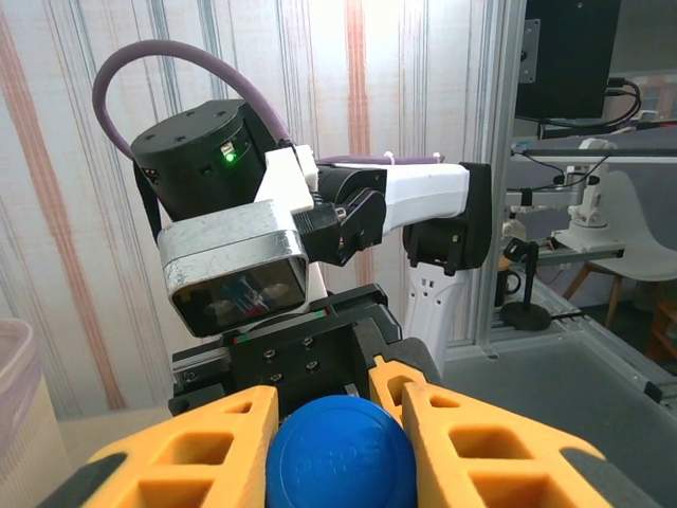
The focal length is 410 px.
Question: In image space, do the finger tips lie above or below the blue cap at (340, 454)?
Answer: Above

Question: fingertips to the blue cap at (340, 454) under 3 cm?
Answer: Yes

